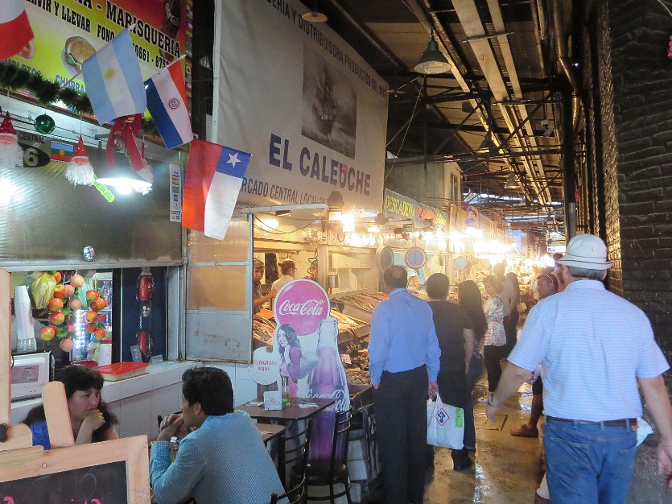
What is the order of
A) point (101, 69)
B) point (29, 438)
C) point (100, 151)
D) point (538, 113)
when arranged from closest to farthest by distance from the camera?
1. point (29, 438)
2. point (101, 69)
3. point (100, 151)
4. point (538, 113)

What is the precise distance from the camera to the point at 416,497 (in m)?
5.33

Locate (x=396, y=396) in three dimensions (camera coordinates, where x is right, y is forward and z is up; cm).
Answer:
(54, 516, -130)

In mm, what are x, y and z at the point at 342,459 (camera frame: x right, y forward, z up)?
(55, 5040, -1815)

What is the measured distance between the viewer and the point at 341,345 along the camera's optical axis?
8.32 meters

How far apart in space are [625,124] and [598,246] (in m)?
2.27

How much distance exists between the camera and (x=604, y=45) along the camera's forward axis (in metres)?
5.78

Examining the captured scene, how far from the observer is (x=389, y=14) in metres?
7.85

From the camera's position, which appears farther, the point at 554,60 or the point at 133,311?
the point at 554,60

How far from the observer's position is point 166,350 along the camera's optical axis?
7.00 m

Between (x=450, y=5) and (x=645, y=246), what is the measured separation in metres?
4.26

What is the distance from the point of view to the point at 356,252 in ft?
40.4

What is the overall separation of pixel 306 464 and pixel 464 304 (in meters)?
4.57

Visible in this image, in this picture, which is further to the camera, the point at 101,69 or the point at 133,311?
the point at 133,311

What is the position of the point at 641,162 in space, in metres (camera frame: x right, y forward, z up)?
(2.68, 5.00, 0.79)

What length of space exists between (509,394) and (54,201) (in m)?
4.31

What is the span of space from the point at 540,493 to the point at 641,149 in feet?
10.9

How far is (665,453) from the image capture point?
128 inches

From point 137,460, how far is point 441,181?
52.8ft

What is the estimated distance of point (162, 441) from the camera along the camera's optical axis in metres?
3.38

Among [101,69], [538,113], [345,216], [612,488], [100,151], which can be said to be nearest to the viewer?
[612,488]

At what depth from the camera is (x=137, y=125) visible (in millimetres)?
5008
